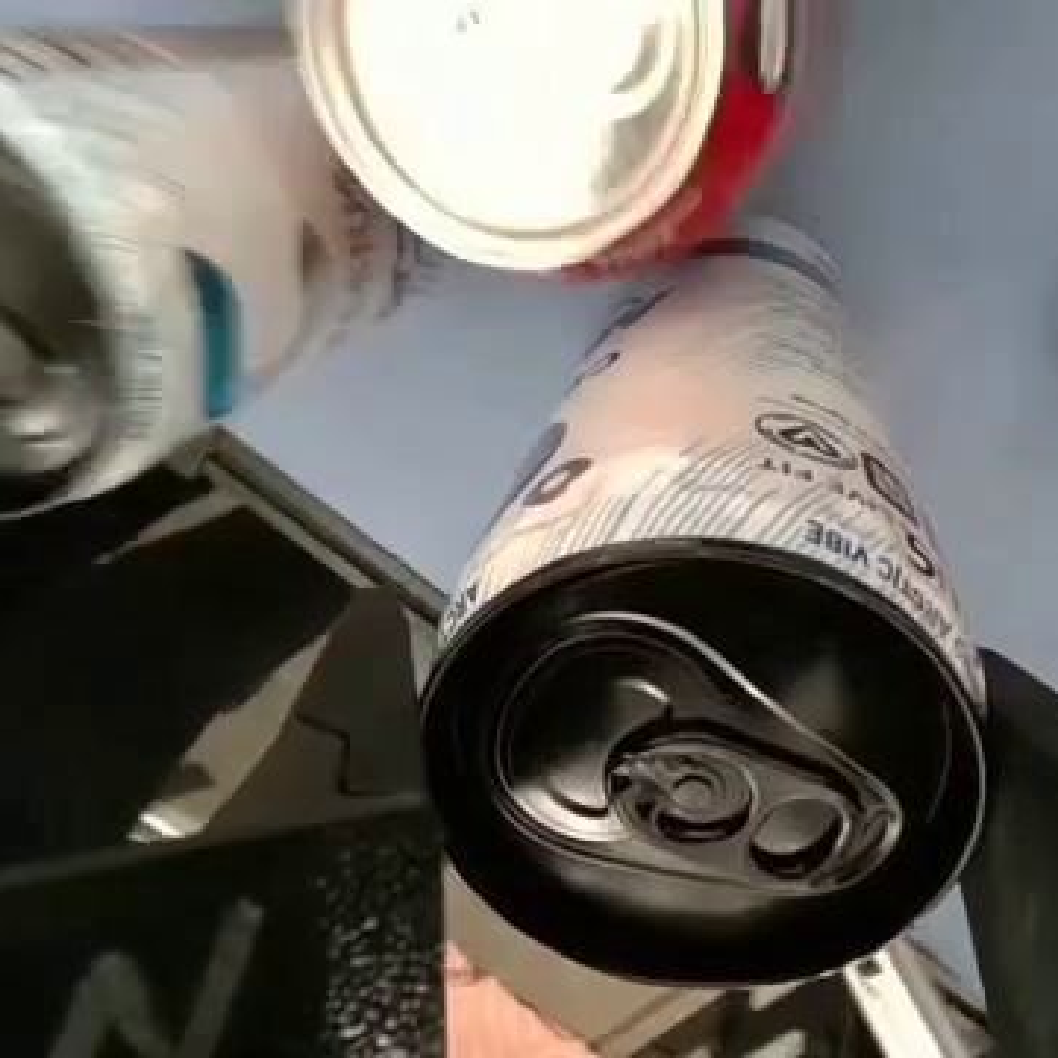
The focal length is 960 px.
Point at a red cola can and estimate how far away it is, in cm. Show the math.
Position in the image: (553, 127)
Endpoints: (330, 139), (783, 139)
Apparent size = 783 − 330 = 453 px
Real size ≈ 6.0 cm
Depth = focal length × real size ÷ apparent size = 960 × 6.0 ÷ 453 = 12.7 cm
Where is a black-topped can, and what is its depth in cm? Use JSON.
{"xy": [703, 692], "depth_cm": 9.1}
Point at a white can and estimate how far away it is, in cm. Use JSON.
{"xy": [136, 136], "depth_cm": 11.3}
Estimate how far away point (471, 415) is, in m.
0.271
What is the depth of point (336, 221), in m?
0.142
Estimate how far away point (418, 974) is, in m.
0.064
